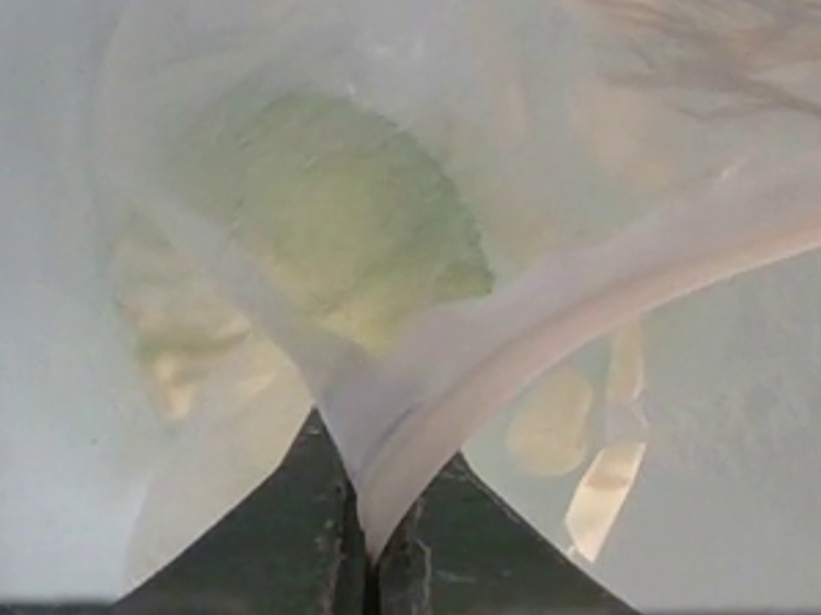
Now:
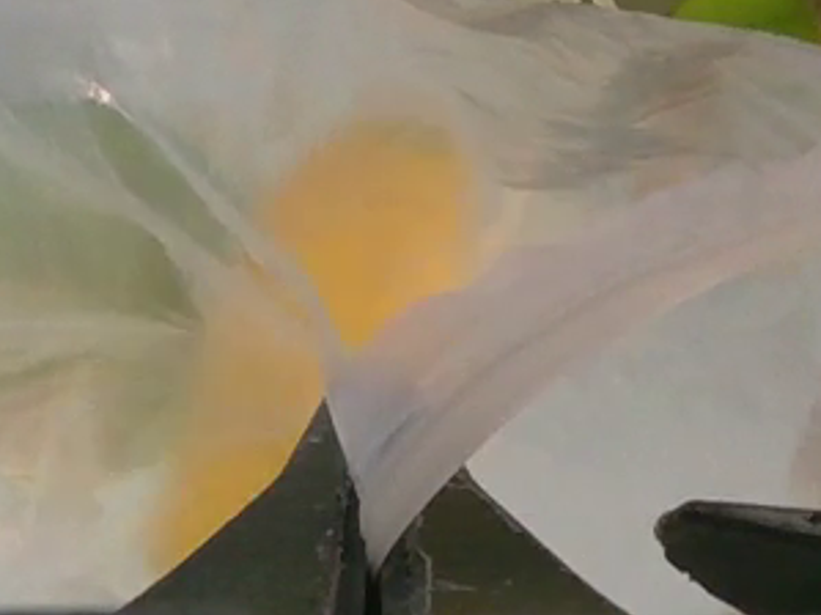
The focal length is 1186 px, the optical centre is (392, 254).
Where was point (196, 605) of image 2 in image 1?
on the gripper
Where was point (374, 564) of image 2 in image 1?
on the gripper
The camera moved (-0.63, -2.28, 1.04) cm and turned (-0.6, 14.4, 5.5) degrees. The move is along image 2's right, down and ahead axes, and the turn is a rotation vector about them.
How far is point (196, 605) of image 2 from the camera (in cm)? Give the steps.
In image 1: it moves with the camera, so can't triangulate
Estimated depth ≈ 7.9 cm
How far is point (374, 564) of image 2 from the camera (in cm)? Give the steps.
In image 1: it moves with the camera, so can't triangulate
Estimated depth ≈ 9.0 cm
